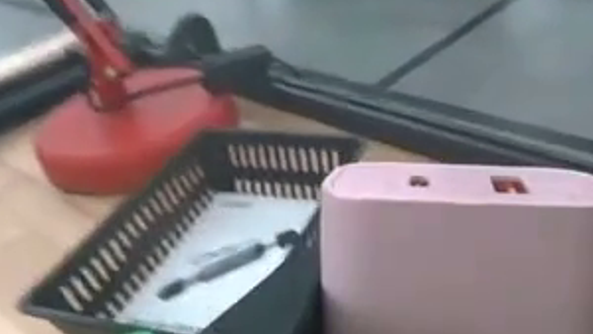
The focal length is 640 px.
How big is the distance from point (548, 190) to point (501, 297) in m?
0.016

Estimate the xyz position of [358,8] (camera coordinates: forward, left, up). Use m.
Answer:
(3.257, -0.323, 0.800)

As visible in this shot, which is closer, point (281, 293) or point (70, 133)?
point (281, 293)

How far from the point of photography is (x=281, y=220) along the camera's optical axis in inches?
14.75

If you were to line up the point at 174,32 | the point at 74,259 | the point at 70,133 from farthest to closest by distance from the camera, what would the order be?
the point at 174,32, the point at 70,133, the point at 74,259

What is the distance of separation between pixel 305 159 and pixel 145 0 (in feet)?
11.983

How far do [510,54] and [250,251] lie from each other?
93.66 inches

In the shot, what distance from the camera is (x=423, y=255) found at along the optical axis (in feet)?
0.270

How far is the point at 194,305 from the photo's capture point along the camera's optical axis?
13.10 inches

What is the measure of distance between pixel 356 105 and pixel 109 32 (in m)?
0.191

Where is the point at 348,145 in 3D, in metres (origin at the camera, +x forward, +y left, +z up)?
(0.369, -0.031, 0.012)

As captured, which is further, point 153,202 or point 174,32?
point 174,32

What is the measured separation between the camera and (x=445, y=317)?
8.3 centimetres

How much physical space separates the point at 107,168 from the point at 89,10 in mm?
124

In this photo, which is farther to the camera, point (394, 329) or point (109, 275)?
point (109, 275)

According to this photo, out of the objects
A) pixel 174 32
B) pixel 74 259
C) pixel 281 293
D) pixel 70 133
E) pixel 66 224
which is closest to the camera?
pixel 281 293

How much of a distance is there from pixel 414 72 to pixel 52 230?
7.321ft

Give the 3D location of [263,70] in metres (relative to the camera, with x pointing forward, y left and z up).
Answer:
(0.538, 0.024, 0.079)

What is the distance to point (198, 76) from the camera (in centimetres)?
51.7

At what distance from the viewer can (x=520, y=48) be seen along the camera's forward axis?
2518 mm

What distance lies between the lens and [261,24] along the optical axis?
132.08 inches

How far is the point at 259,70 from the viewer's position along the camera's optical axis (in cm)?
53.5

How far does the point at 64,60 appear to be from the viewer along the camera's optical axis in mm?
689
